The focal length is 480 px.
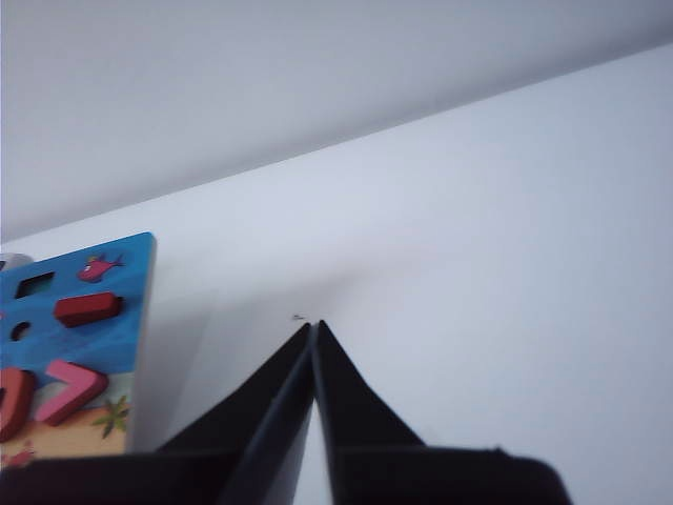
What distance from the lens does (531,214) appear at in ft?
1.05

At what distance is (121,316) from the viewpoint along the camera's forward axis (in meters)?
0.27

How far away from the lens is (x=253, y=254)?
0.39m

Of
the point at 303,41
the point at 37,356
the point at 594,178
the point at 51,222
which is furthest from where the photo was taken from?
the point at 51,222

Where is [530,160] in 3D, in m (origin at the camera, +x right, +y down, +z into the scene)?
(0.149, -0.071, 0.379)

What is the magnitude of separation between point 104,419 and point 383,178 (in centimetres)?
29.0

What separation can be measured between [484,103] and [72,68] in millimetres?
431

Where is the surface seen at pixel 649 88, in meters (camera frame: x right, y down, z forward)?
(0.270, -0.142, 0.422)

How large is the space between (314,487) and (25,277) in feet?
0.76

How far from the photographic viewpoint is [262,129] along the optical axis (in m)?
0.55

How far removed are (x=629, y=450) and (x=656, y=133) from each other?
276mm

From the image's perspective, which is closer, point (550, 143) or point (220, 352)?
point (220, 352)

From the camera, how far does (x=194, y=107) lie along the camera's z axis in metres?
0.53

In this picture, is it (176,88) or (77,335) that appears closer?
(77,335)

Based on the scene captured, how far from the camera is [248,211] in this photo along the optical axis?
45.8 cm

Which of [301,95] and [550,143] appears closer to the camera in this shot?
[550,143]

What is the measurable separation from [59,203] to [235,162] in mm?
227

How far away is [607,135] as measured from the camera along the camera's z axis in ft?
1.24

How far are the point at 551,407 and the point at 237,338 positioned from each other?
18.4cm

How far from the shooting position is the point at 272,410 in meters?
0.07

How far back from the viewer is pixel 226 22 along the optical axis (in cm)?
47.5

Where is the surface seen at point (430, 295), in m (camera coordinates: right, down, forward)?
(0.052, 0.026, 0.281)

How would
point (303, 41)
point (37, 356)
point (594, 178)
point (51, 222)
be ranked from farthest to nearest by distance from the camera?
1. point (51, 222)
2. point (303, 41)
3. point (594, 178)
4. point (37, 356)
